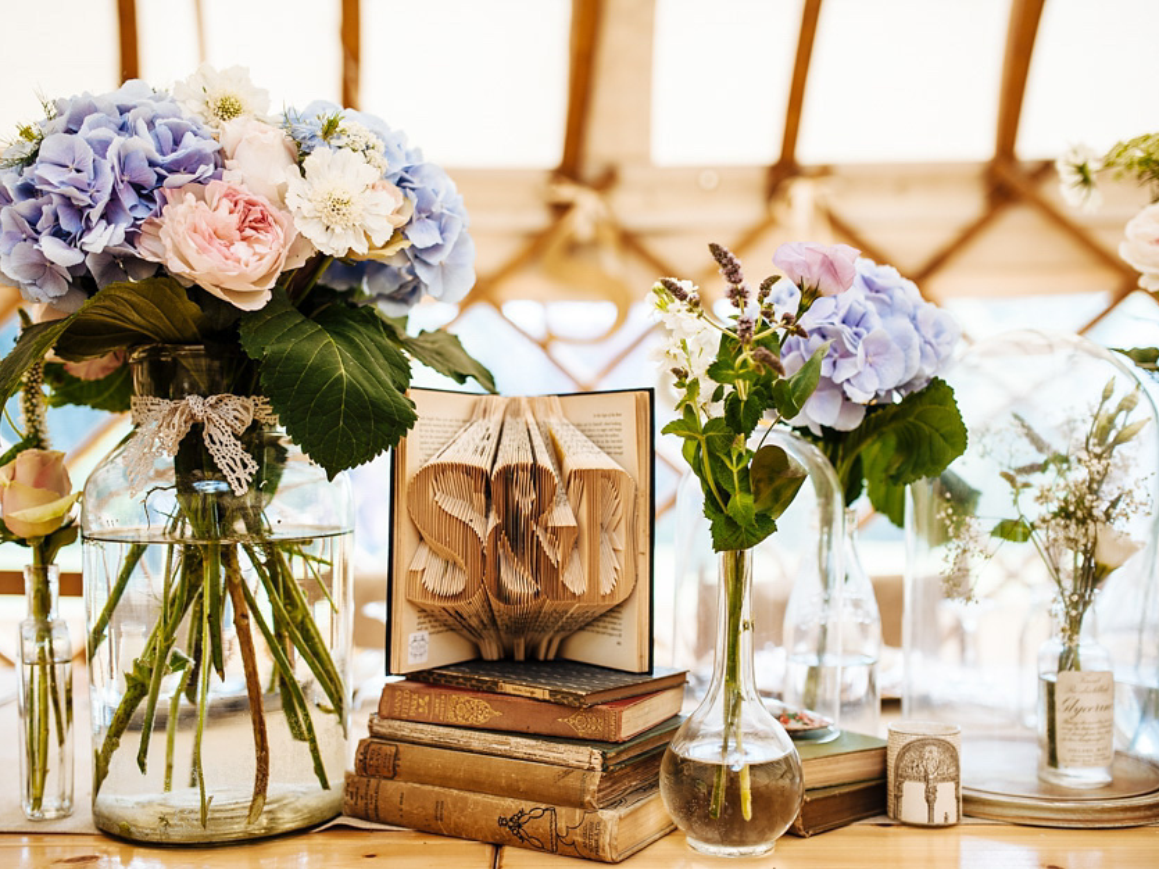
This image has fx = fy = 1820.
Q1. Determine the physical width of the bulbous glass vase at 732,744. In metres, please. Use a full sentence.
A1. The estimated width of the bulbous glass vase at 732,744 is 0.081 metres.

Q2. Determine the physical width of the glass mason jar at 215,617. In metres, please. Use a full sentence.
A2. The estimated width of the glass mason jar at 215,617 is 0.175 metres.

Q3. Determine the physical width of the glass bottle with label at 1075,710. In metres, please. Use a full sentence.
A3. The estimated width of the glass bottle with label at 1075,710 is 0.056 metres.

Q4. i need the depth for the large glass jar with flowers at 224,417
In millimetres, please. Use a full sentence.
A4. From the lens, the large glass jar with flowers at 224,417 is about 1220 millimetres away.

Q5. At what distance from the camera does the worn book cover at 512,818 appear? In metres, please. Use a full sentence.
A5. From the viewpoint of this photo, the worn book cover at 512,818 is 1.217 metres away.

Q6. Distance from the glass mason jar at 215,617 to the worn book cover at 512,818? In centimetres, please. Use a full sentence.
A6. The segment joining the worn book cover at 512,818 and the glass mason jar at 215,617 has a length of 24.1 centimetres.

